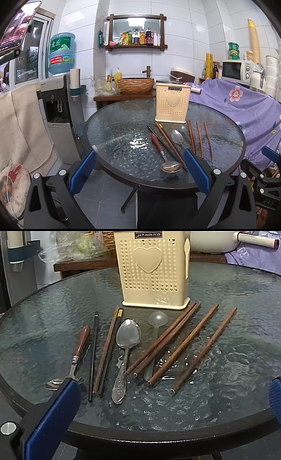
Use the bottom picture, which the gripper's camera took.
How far back from the lens is the cream holder at pixel 153,267?
1) 58.8 centimeters
2) 120.7 centimeters
3) 41.0 centimeters
4) 84.2 centimeters
Answer: 3
Could you check which is nearer to the camera, the steel spoon at pixel 126,354 or point 127,439?
1) the steel spoon at pixel 126,354
2) point 127,439
Answer: 2
Is point 183,391 nearer to the camera than point 272,251, or the other way round?
1) point 183,391
2) point 272,251
Answer: 1
Looking at this photo, is point 96,310 or point 198,316 farther from where the picture was taken?
1) point 96,310
2) point 198,316
Answer: 1
Depth reading at point 141,337?
1) 72.2 centimeters
2) 35.9 centimeters
3) 145.0 centimeters
4) 291.3 centimeters
Answer: 2
How far away does point 91,385 sit from the point where this was shot?
1) 26.8 centimeters
2) 17.9 centimeters
Answer: 1
